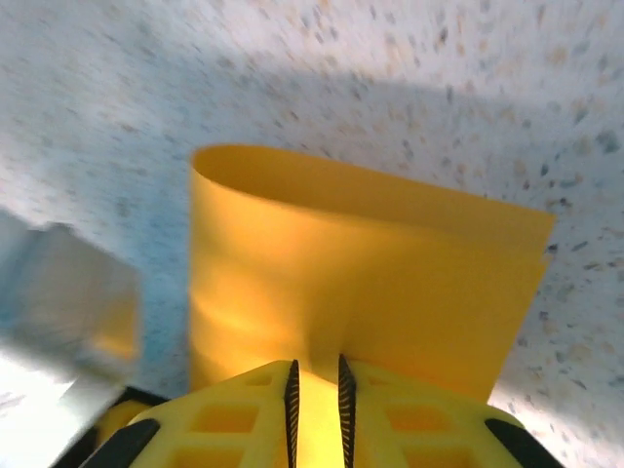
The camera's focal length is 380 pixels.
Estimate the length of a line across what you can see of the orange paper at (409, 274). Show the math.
True size ≈ 10.2 cm
Opposite edges: (191, 266), (539, 280)
Size in the image = √((539 - 191)² + (280 - 266)²) = 348 px
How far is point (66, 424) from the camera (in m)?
0.072
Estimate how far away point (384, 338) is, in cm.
10.1
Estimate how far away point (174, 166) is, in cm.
14.5
